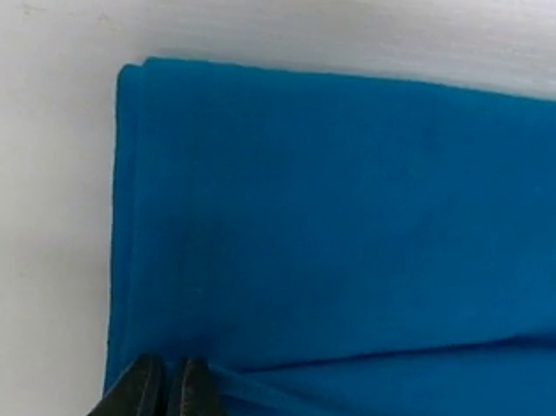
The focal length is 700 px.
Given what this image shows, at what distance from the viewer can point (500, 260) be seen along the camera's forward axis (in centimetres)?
16.6

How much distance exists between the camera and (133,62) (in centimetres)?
16.0

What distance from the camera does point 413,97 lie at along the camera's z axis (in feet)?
0.505

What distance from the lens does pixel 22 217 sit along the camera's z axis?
0.589ft

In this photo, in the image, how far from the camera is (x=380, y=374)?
0.180 meters

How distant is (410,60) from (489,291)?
57 millimetres

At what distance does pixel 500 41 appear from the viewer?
15.2 cm

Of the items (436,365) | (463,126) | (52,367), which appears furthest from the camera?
(52,367)

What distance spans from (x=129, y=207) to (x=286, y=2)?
5.9 cm

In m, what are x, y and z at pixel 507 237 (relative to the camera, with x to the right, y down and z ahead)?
(0.052, 0.007, 0.164)

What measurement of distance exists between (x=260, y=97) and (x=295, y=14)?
0.018m

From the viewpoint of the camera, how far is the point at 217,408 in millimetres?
107

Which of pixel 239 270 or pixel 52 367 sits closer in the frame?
pixel 239 270

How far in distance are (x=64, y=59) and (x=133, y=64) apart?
1.7 centimetres

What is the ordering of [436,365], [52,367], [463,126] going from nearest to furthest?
[463,126], [436,365], [52,367]

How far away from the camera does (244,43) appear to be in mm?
156

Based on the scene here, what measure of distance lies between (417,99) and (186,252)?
0.064 m

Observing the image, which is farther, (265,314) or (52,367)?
(52,367)

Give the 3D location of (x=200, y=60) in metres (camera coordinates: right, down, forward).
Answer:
(-0.018, -0.033, 0.158)

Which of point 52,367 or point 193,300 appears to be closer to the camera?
point 193,300

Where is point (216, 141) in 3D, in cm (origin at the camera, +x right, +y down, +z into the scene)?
(-1.4, -1.5, 16.0)

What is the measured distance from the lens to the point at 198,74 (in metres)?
0.155

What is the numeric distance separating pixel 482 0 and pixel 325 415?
10.5 centimetres
